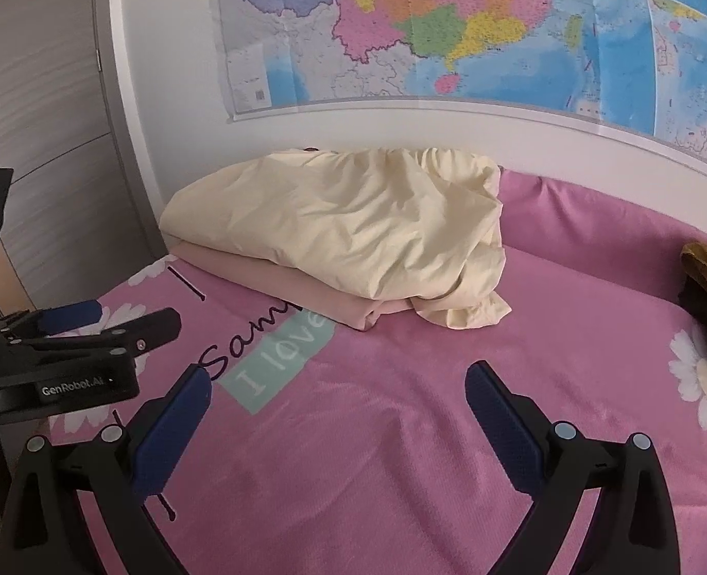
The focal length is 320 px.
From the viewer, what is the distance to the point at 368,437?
17.9 cm

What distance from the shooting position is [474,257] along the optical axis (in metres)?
0.206

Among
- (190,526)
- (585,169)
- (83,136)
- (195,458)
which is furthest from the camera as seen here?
(83,136)

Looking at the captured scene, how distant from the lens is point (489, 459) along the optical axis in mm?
151

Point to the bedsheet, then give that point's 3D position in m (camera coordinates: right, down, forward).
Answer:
(389, 459), at (0.021, 0.100, 0.164)

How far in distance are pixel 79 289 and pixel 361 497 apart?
1.407 meters

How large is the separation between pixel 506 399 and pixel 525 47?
375mm

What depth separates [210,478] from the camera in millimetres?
159

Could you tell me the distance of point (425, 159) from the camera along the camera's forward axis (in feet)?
1.124

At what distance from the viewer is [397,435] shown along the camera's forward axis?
0.176 m

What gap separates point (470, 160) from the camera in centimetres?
32.5

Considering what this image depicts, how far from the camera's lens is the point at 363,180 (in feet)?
1.000

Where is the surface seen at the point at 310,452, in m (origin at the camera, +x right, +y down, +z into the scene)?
(-0.025, 0.101, 0.174)

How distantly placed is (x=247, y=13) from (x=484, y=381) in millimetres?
673

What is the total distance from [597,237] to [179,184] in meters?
1.160

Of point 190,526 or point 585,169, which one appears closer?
point 190,526

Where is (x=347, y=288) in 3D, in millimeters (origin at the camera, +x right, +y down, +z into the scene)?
(-4, 1, 233)

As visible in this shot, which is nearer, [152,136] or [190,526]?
[190,526]
